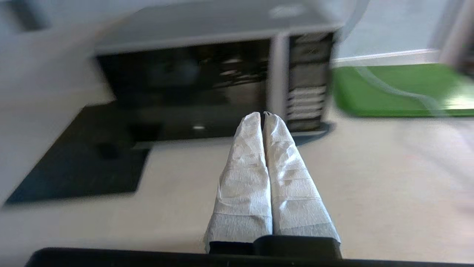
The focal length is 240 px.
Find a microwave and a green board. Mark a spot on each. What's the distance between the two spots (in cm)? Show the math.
Microwave: pixel (208, 61), depth ≈ 47.5 cm
Green board: pixel (430, 80), depth ≈ 70.7 cm
Offset across the image ≈ 63.6 cm
Depth offset = 70.7 - 47.5 = 23.2 cm
Total distance = √(offset across the image² + depth offset²) = √(63.6² + 23.2²) = 67.7 cm
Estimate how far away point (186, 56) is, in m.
0.467
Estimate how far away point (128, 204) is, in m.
0.473
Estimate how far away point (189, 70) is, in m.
0.487
